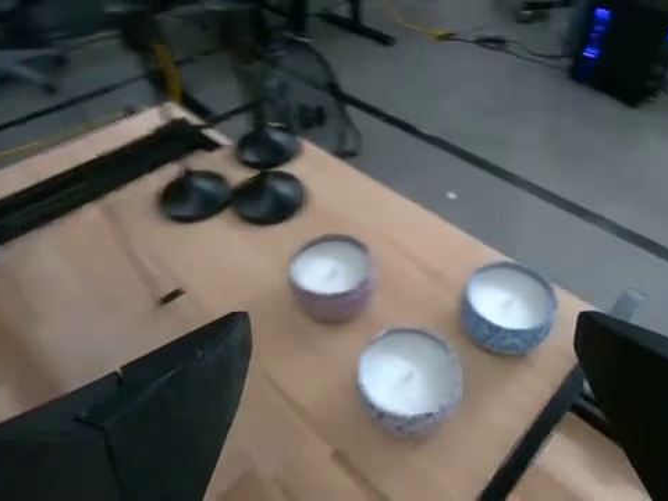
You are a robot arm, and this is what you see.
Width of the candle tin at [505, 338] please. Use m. roughly 0.059 m
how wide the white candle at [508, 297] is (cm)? It's about 5.4 cm across.
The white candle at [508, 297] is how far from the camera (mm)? 298 mm or so.
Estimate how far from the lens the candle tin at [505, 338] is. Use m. 0.278 m.
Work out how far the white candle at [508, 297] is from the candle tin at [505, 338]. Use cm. It's about 3.2 cm.
